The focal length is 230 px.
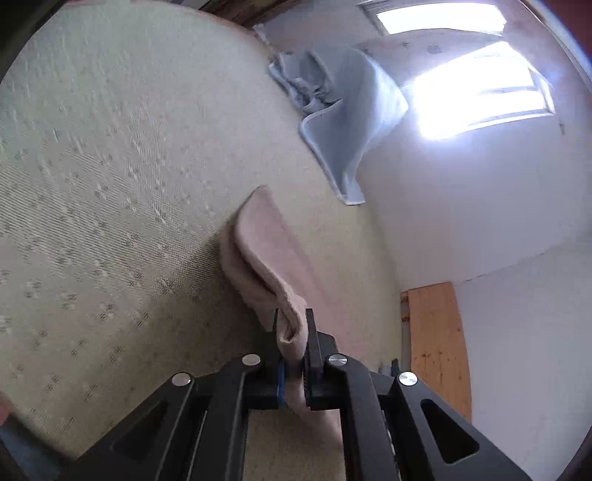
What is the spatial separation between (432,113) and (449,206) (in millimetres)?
639

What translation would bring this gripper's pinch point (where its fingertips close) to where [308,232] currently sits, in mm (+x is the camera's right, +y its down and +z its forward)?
(34, -84, 400)

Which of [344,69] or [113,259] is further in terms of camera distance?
[344,69]

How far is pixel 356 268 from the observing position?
2.561 feet

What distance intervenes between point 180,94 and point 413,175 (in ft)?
4.522

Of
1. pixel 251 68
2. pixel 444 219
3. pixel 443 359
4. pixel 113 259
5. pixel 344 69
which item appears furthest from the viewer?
pixel 444 219

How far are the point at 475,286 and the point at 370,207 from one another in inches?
39.61

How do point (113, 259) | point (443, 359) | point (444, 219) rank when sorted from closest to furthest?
1. point (113, 259)
2. point (443, 359)
3. point (444, 219)

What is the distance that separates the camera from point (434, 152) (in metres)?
1.122

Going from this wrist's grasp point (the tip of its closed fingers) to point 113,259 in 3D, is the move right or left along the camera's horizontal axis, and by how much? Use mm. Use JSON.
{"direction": "left", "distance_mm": 171}

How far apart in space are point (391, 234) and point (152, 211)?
1.572 m

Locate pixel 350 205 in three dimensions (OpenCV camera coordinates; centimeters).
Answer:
(23.6, -20.2, 93.1)

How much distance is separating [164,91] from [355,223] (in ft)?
2.739

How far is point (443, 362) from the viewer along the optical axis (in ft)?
3.281

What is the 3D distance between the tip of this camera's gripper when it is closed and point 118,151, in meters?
0.256

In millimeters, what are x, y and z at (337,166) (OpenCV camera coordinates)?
(178, -354, 875)

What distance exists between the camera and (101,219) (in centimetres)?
16.1

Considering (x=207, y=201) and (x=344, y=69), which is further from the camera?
(x=344, y=69)

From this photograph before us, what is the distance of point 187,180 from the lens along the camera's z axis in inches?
10.55

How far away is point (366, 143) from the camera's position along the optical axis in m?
0.861

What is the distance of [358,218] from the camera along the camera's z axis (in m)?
1.013

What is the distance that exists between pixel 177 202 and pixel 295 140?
0.490 meters

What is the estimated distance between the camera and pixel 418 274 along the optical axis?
5.417 ft

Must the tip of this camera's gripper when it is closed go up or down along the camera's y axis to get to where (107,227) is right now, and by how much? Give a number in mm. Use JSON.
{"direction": "up", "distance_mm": 60}

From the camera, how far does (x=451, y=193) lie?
1221 millimetres

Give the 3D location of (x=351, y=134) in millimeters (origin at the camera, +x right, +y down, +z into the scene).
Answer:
(240, -499, 842)

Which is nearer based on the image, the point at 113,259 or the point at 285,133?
the point at 113,259
